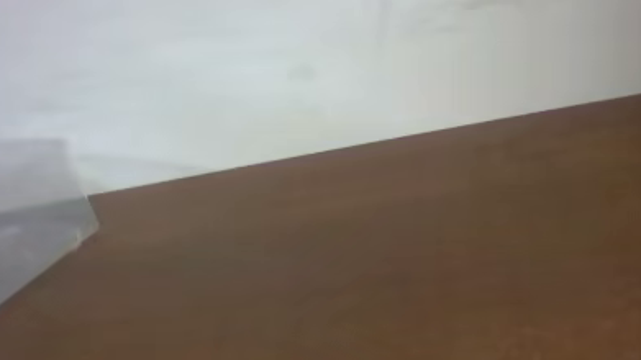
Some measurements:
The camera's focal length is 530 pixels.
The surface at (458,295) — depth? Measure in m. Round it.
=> 0.35m
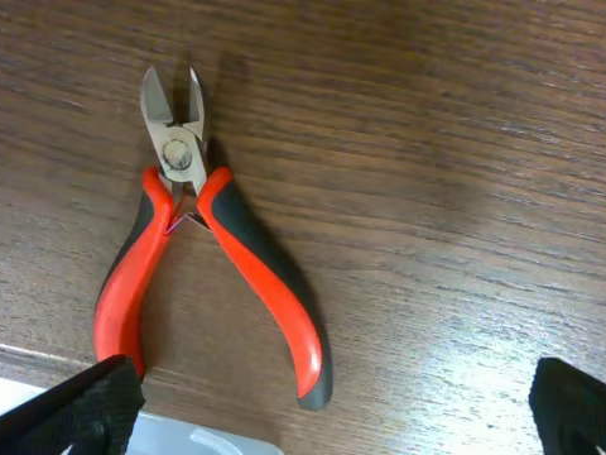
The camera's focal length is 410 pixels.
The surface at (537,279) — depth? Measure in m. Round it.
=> 0.12m
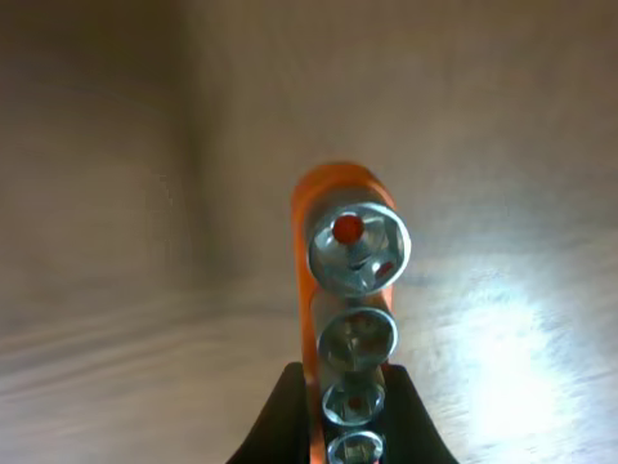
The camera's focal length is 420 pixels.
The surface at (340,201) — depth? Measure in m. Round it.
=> 0.07m
